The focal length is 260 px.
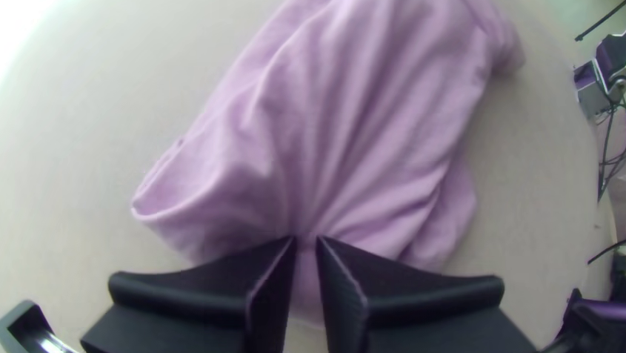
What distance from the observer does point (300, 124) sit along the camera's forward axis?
106 mm

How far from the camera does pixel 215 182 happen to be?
91 mm

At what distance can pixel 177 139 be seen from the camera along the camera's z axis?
0.12 meters

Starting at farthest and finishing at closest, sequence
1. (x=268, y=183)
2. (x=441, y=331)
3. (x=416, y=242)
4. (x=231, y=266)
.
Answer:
(x=416, y=242)
(x=268, y=183)
(x=231, y=266)
(x=441, y=331)

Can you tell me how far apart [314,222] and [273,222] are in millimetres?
18

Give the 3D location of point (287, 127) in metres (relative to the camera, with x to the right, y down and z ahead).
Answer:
(-0.011, -0.021, 0.106)

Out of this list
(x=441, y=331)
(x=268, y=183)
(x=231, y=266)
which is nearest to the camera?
(x=441, y=331)

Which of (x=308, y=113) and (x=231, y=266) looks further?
(x=308, y=113)

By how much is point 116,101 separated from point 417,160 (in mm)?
177

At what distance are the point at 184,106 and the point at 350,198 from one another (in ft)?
0.34

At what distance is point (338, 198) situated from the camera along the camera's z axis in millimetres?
111

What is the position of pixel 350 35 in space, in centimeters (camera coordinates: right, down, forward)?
(1.8, -6.7, 10.7)

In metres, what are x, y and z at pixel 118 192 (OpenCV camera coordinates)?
(-0.110, 0.009, 0.114)

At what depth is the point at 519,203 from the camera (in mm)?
158

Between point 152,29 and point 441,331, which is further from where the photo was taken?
point 152,29

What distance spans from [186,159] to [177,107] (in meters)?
0.05

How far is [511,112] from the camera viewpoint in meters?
0.17

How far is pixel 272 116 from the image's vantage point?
4.11 inches

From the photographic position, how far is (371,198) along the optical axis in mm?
112

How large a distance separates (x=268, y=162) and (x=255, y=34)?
98mm

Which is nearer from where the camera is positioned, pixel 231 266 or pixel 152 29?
pixel 231 266

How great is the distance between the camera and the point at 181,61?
13.2 cm

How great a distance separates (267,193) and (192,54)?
0.11m
